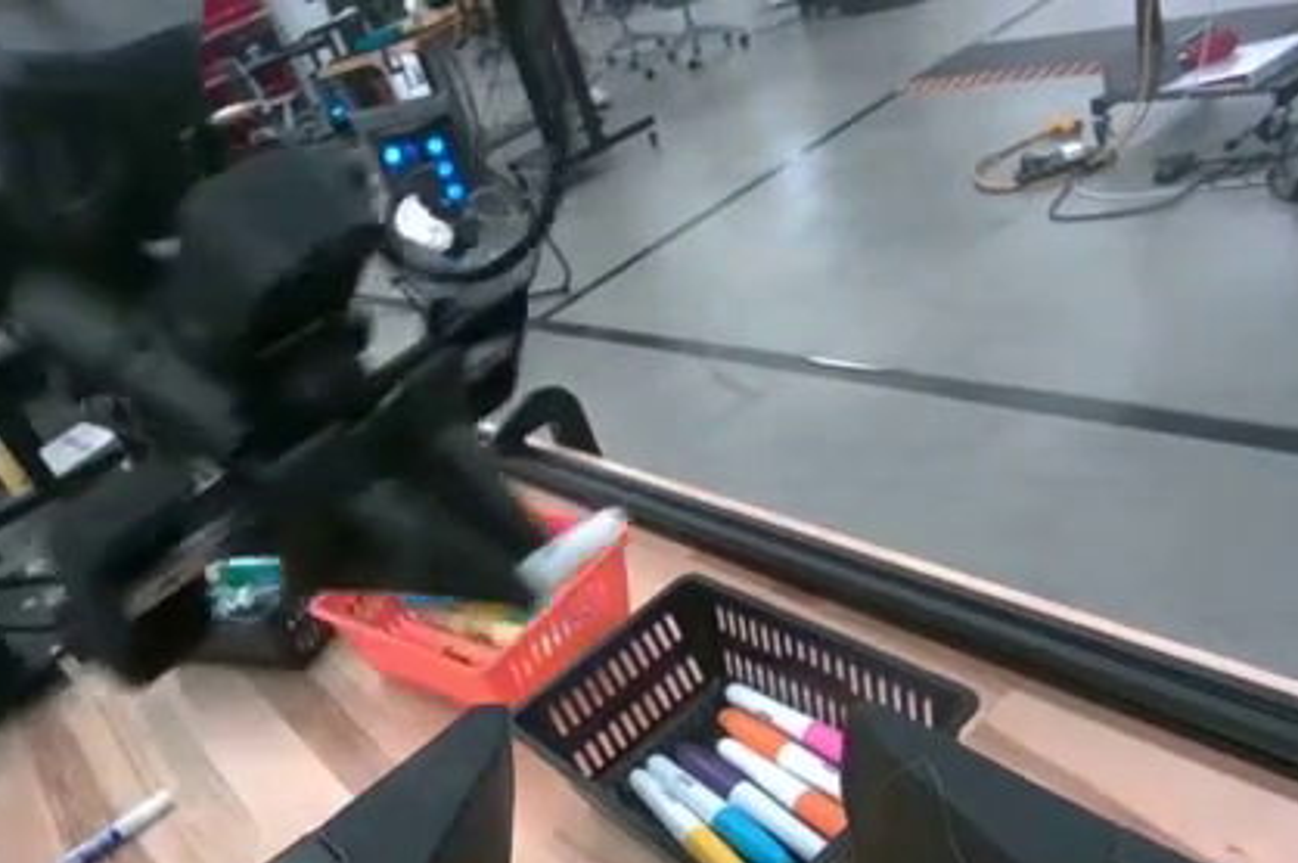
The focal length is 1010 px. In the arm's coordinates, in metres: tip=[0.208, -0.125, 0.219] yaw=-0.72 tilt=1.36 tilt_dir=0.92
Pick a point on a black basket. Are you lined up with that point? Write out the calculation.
Black basket: at (635, 700)
Going straight down, the gripper lands: below the image
Offset right in the image ≈ -0.052 m
Offset up in the image ≈ 0.261 m
Image right, in the arm's axes = (cos(yaw), sin(yaw)) = (cos(-0.72), sin(-0.72)) = (0.752, -0.659)
Image up, in the arm's axes = (-sin(yaw), cos(yaw)) = (0.659, 0.752)
Move = offset right · image right + offset up · image up = -0.052 · (0.752, -0.659) + 0.261 · (0.659, 0.752) = (0.133, 0.231) m
Target = tip + move = (0.208, -0.125) + (0.133, 0.231) = (0.341, 0.106) m
Distance to move = √(0.133² + 0.231²) = 0.267 m
Lined up (within 0.02 m)? 0.267 ≥ 0.02, so no
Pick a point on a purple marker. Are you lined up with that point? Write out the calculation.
Purple marker: at (697, 759)
Going straight down, the gripper lands: below the image
Offset right in the image ≈ -0.029 m
Offset up in the image ≈ 0.229 m
Image right, in the arm's axes = (cos(yaw), sin(yaw)) = (cos(-0.72), sin(-0.72)) = (0.752, -0.659)
Image up, in the arm's axes = (-sin(yaw), cos(yaw)) = (0.659, 0.752)
Move = offset right · image right + offset up · image up = -0.029 · (0.752, -0.659) + 0.229 · (0.659, 0.752) = (0.129, 0.191) m
Target = tip + move = (0.208, -0.125) + (0.129, 0.191) = (0.337, 0.066) m
Distance to move = √(0.129² + 0.191²) = 0.230 m
Lined up (within 0.02 m)? 0.230 ≥ 0.02, so no
